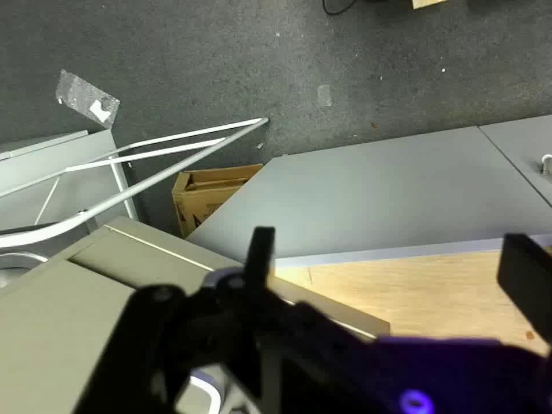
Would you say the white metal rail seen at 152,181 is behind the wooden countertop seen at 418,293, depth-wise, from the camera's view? yes
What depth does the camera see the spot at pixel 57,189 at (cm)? 127.7 cm.
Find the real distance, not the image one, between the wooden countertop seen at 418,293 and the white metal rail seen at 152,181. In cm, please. roughly 48.5 cm
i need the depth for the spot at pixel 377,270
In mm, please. Roughly 514 mm.
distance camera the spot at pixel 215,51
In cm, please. The depth is 132.1 cm.
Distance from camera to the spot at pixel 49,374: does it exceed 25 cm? yes
